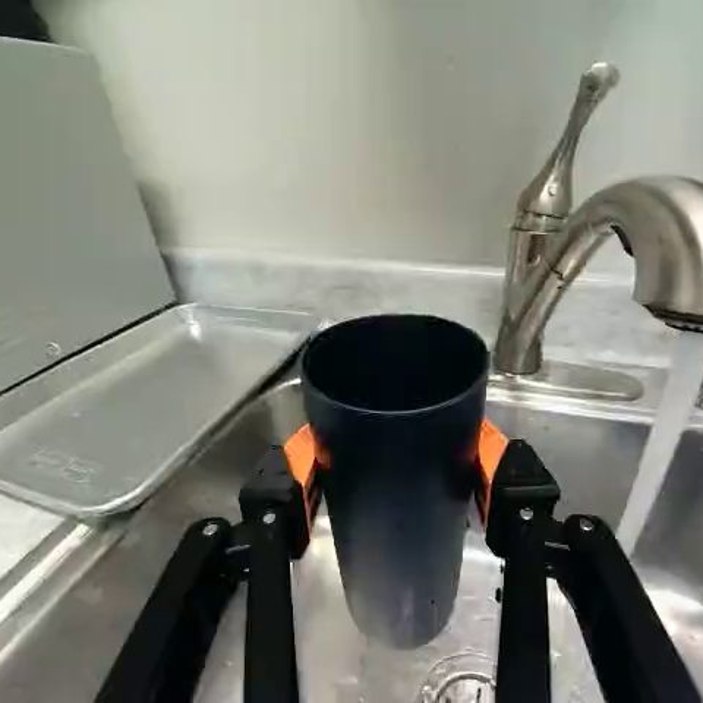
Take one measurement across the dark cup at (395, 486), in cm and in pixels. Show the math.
Real size ≈ 16.7 cm
Opposite edges: (395, 315), (395, 646)
Size in pixels = 646 - 315 = 331 px
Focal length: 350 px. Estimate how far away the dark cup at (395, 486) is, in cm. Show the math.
Distance = focal length · real size / size in pixels = 350 · 16.7 / 331 = 17.7 cm
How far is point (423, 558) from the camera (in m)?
0.14
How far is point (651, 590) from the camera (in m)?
0.33
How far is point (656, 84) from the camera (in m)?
0.31
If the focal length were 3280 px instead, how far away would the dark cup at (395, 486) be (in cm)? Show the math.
Distance = focal length · real size / size in pixels = 3280 · 16.7 / 331 = 165.5 cm
